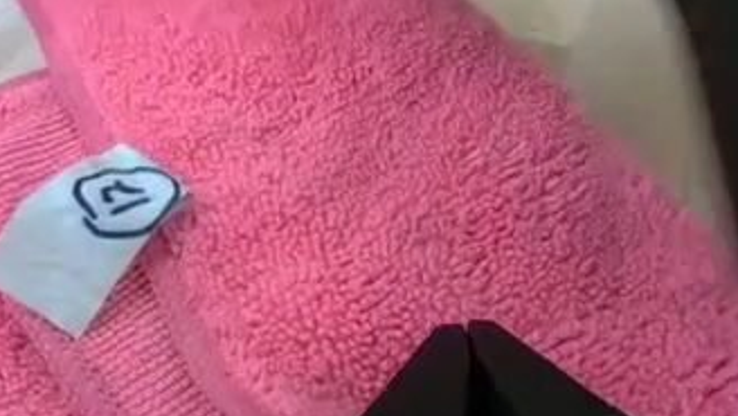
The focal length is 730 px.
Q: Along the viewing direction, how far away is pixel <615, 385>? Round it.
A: 12 centimetres.
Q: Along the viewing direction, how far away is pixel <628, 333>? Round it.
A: 12 centimetres.
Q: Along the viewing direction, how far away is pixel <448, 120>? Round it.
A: 15 centimetres.
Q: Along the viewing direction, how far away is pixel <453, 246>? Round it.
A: 13 centimetres.
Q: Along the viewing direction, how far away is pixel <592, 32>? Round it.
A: 18 centimetres.
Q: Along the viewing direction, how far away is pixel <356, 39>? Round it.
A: 17 centimetres.
